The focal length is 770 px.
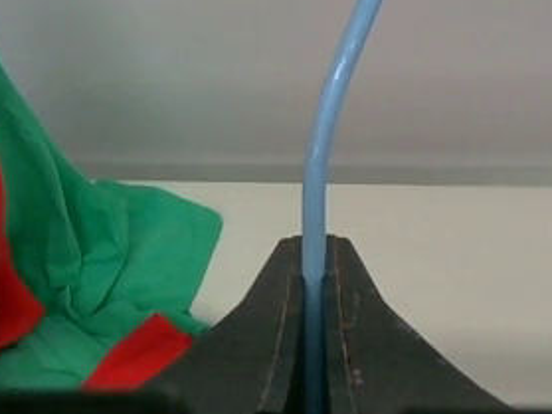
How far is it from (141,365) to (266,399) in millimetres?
520

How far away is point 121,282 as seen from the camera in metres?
0.67

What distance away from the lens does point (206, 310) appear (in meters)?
0.65

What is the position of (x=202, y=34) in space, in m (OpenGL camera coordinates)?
(-0.060, 0.142, -0.635)

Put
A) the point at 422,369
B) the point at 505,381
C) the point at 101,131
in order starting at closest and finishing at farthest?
the point at 422,369
the point at 505,381
the point at 101,131

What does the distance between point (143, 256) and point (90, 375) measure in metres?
0.13

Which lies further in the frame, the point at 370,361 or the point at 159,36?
the point at 159,36

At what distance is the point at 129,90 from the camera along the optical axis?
2.328ft

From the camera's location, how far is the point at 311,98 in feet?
2.18

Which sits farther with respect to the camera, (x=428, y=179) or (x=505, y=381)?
(x=428, y=179)

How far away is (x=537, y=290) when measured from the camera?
0.58m

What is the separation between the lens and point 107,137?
2.538ft

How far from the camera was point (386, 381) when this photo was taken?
8.2cm

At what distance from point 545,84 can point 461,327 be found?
0.662 ft

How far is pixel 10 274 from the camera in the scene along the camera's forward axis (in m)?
0.56

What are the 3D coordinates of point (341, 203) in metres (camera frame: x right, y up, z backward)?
(0.059, 0.004, -0.686)

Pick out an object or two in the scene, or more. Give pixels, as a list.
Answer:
- thin blue hanger [349, 60]

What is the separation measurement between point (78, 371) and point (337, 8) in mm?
333
